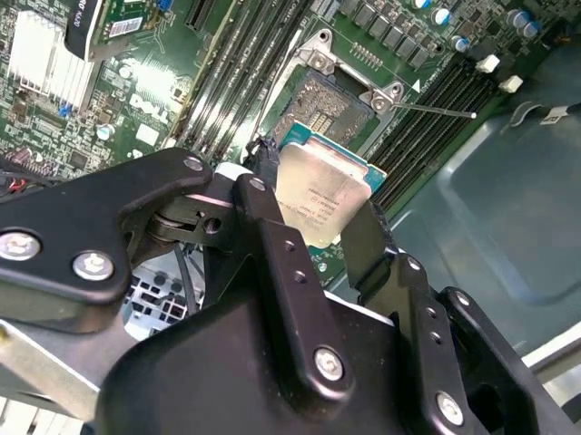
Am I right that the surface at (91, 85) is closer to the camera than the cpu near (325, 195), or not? Nope
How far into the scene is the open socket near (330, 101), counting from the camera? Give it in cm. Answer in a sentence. The camera is separated from the open socket near (330, 101) by 23.0 cm.
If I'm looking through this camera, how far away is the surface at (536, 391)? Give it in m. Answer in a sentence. From the viewpoint of this photo, the surface at (536, 391) is 0.090 m away.
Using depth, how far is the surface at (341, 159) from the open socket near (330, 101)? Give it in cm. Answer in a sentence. A string stretched from the surface at (341, 159) to the open socket near (330, 101) would measure 9.7 cm.
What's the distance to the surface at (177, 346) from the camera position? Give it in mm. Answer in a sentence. In this image, the depth of the surface at (177, 346) is roughly 61 mm.
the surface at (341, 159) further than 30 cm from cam Nope
